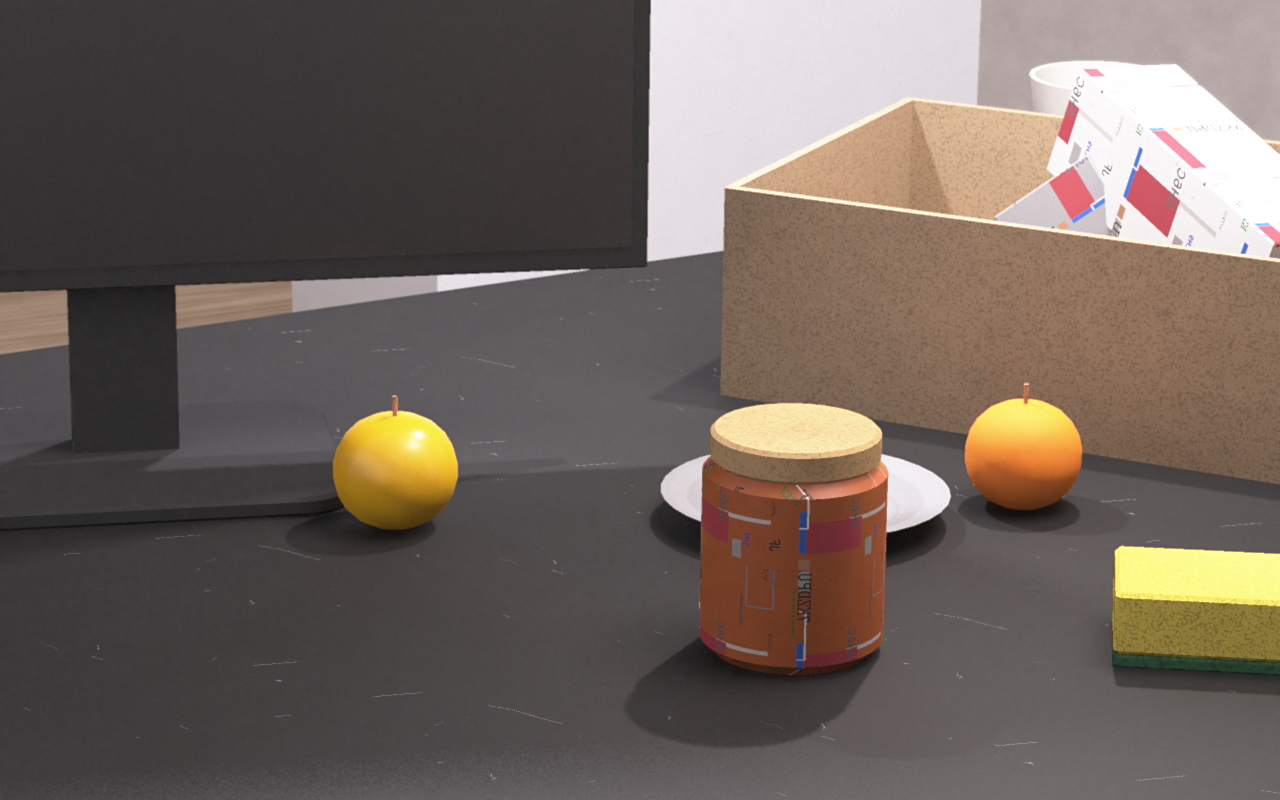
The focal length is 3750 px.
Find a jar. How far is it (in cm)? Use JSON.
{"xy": [793, 539], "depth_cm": 167.7}
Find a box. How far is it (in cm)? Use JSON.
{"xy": [1172, 161], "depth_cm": 205.0}
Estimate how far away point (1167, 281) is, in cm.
197.0
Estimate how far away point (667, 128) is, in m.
3.342
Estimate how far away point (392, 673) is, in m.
1.698
